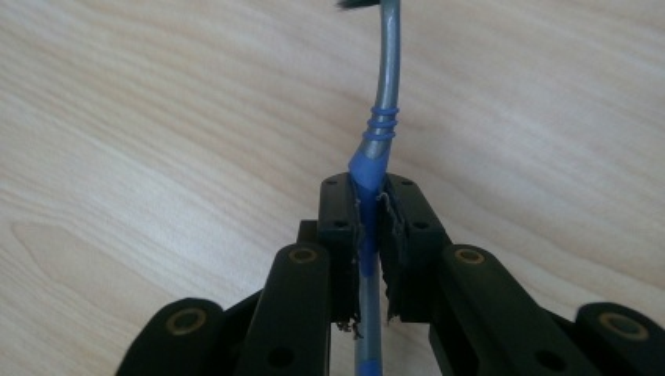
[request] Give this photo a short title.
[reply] Gripper holding a toothbrush
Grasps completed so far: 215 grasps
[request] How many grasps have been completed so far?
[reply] 215 grasps
[request] What is the depth value of the blue-grey toothbrush at <377, 149>? Round it. Reply in plain English.
[reply] The picture puts the blue-grey toothbrush at <377, 149> at a depth of 10 centimetres.
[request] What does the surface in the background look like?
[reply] It is a light-coloured surface with a wood grain pattern.
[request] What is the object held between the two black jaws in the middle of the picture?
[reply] It is a blue and grey toothbrush.
